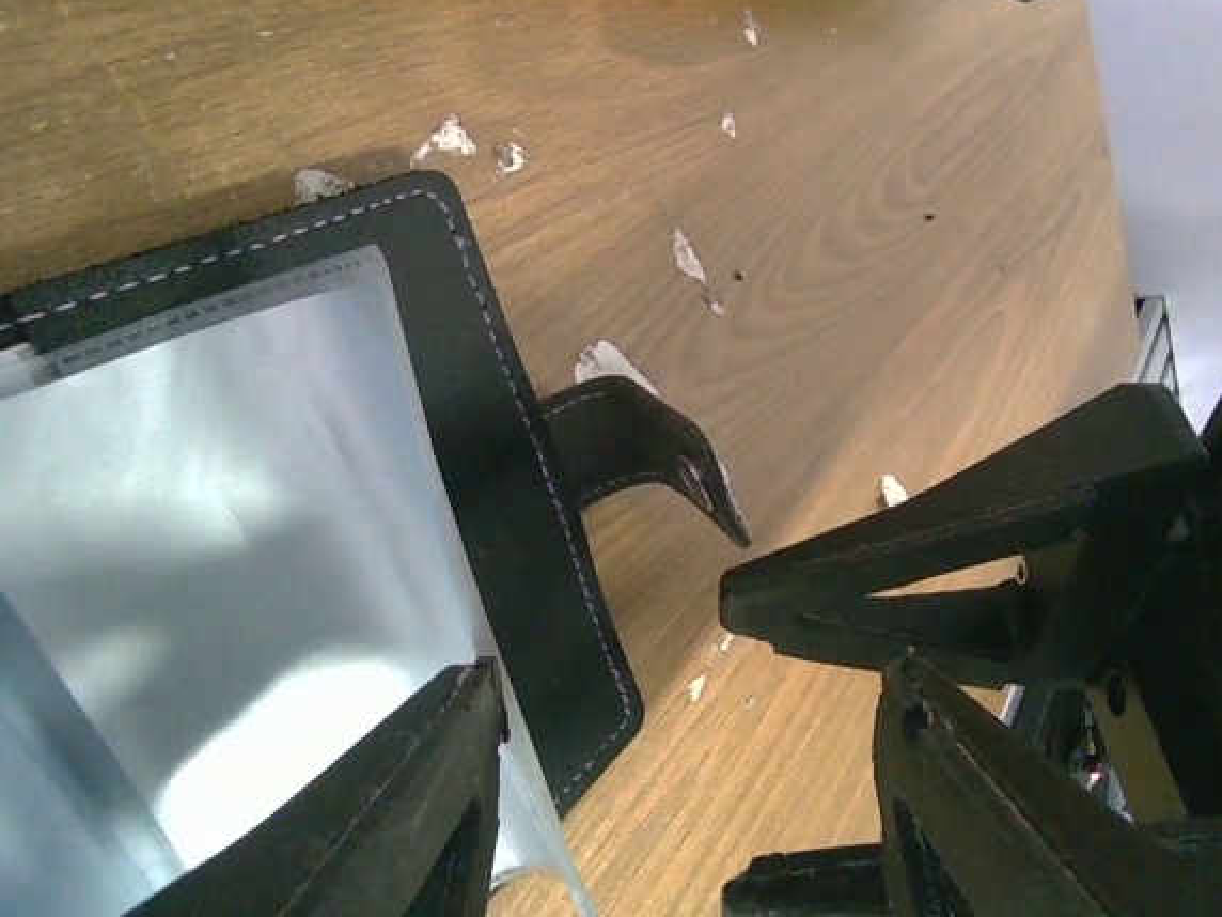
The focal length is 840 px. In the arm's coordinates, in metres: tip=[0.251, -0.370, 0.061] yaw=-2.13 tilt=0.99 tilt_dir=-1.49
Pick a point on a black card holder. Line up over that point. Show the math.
Black card holder: at (520, 462)
Where the gripper would land: (446, 661)
Error right in the picture ~ 0.012 m
Error up in the picture ~ 0.030 m
Picture right, in the arm's axes = (cos(yaw), sin(yaw)) = (cos(-2.13), sin(-2.13)) = (-0.531, -0.848)
Picture up, in the arm's axes = (-sin(yaw), cos(yaw)) = (0.848, -0.531)
Move = error right * picture right + error up * picture up = 0.012 * (-0.531, -0.848) + 0.030 * (0.848, -0.531) = (0.019, -0.026) m
New position = tip + move = (0.251, -0.370) + (0.019, -0.026) = (0.270, -0.396) m
Distance to move = sqrt(0.019**2 + (-0.026)**2) = 0.032 m
Lined up before moving (within 0.02 m)? 0.032 >= 0.02, so no
